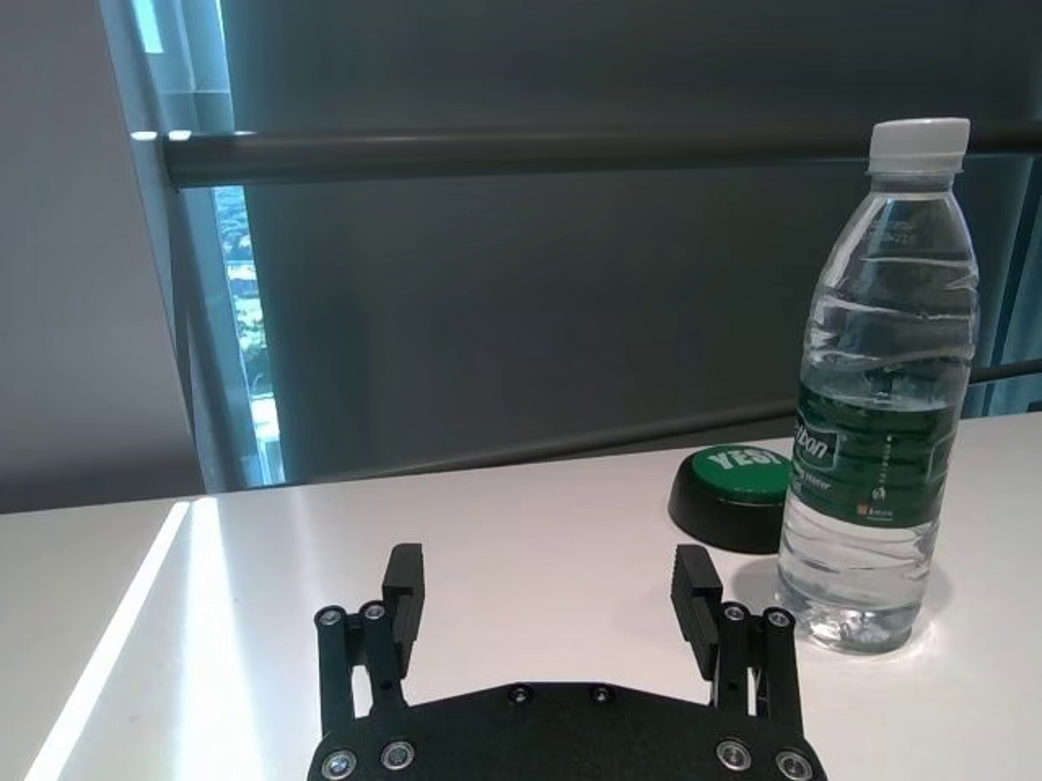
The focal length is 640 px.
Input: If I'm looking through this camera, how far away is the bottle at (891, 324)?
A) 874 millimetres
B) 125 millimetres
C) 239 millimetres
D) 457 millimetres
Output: C)
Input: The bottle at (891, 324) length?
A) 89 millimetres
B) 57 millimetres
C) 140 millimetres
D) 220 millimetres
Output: D)
